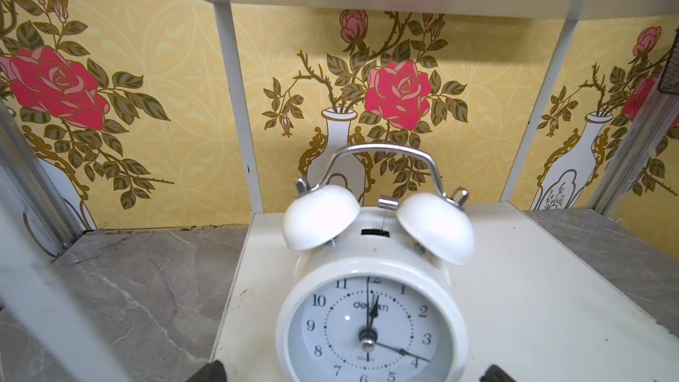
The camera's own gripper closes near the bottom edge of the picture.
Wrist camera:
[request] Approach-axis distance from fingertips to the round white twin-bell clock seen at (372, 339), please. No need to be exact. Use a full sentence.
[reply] The remaining forward travel before the fingers are even with the round white twin-bell clock seen at (372, 339) is 1 in.
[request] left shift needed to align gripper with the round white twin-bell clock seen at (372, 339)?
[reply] No
